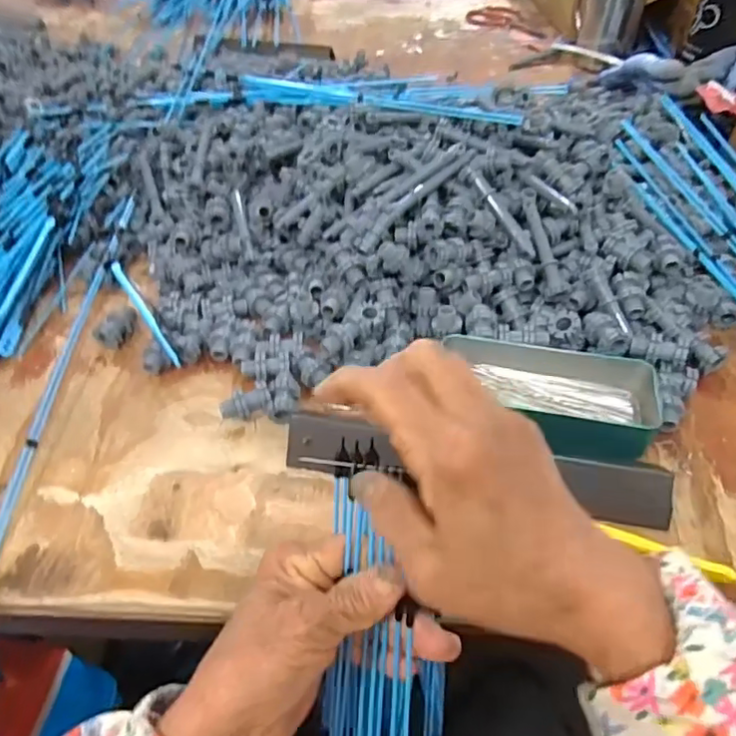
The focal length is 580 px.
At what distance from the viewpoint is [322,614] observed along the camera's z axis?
26.3 cm

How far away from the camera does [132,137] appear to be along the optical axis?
0.671 meters

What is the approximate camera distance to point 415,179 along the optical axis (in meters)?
0.512

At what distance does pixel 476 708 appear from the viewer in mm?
411

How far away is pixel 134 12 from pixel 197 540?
1087mm

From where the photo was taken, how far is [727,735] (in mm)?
185

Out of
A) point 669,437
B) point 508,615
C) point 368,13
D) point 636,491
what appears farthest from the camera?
point 368,13

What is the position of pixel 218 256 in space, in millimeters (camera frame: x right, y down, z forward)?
(-135, -101, 520)

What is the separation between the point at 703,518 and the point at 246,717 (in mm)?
299

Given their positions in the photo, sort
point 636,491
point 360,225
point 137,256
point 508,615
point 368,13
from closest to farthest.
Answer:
point 508,615 < point 636,491 < point 360,225 < point 137,256 < point 368,13

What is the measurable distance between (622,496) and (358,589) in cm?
20.2

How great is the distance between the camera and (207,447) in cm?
41.9

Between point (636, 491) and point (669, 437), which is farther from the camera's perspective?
point (669, 437)

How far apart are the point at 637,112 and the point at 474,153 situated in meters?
0.281

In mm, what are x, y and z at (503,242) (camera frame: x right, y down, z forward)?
(118, -109, 501)

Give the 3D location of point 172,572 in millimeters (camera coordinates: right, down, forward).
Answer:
(-120, 125, 352)

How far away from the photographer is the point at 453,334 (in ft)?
1.463

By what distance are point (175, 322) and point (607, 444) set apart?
1.146 ft

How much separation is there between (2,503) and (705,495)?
0.469 metres

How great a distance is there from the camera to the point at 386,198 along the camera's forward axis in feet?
1.671

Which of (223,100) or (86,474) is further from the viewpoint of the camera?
(223,100)

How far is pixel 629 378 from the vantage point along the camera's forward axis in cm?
42.8
